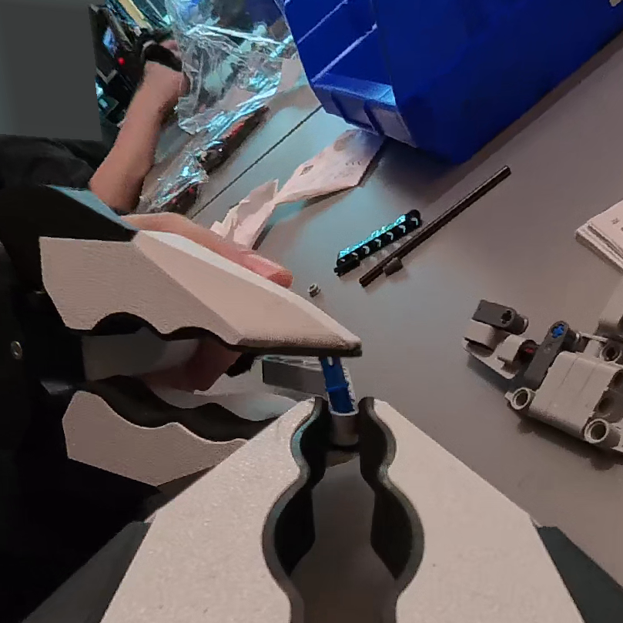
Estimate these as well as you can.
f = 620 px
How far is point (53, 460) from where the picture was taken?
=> Depth: 20 cm.
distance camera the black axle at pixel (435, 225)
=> About 35 cm from the camera.
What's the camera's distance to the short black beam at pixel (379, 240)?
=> Around 37 cm.
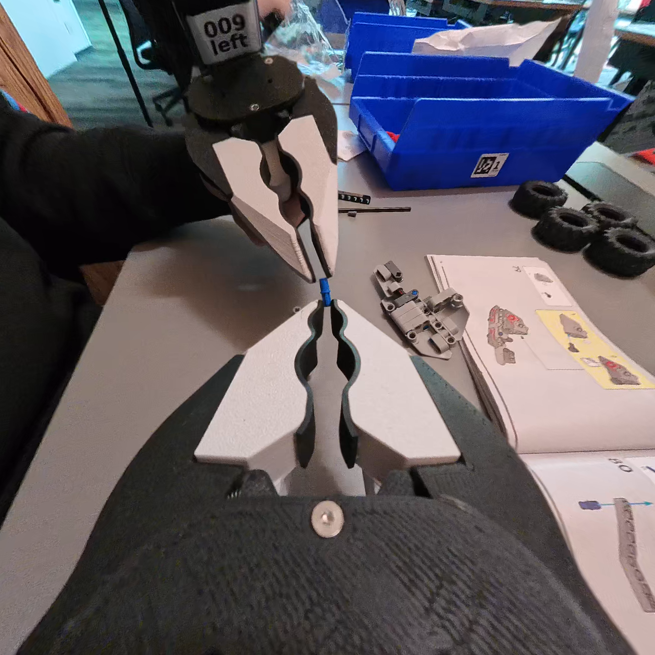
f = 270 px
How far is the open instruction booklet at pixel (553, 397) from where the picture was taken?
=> Depth: 19 cm.
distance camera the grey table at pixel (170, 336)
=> About 22 cm from the camera.
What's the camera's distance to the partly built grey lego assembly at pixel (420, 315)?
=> Around 22 cm.
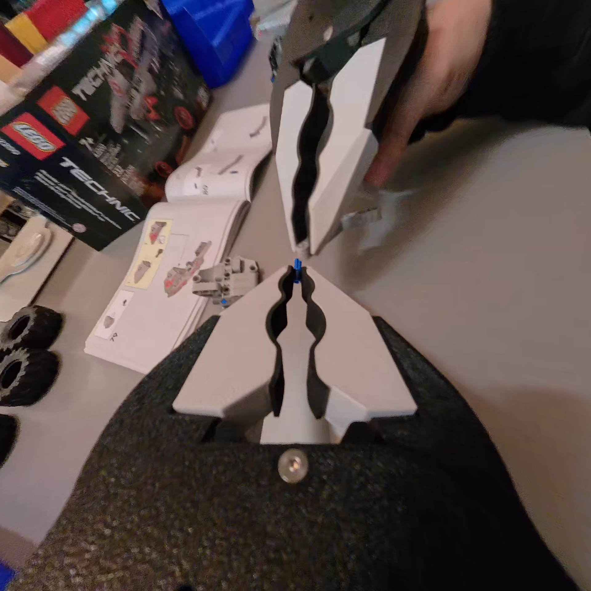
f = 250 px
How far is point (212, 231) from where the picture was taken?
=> Depth: 26 cm.
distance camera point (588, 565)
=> About 10 cm from the camera.
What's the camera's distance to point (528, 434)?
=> Around 13 cm.
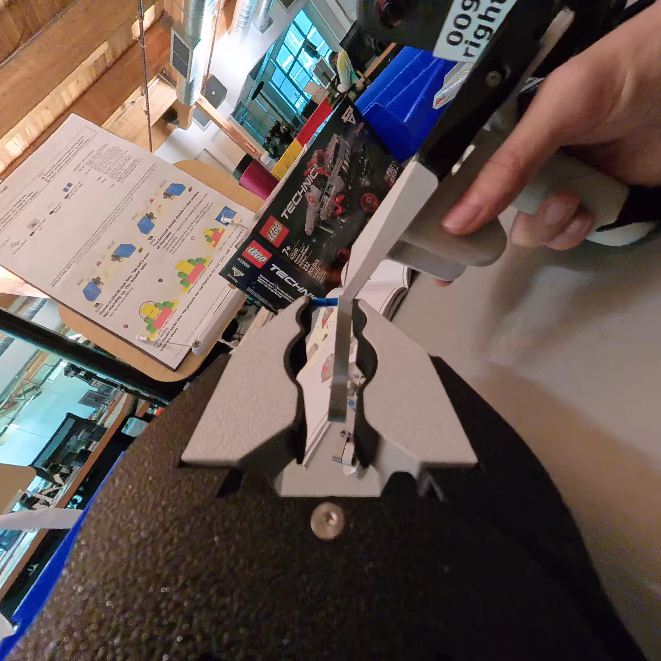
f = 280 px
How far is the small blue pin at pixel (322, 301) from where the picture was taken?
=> Depth: 15 cm.
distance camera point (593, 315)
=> About 15 cm from the camera.
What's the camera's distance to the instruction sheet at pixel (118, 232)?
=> Around 45 cm.
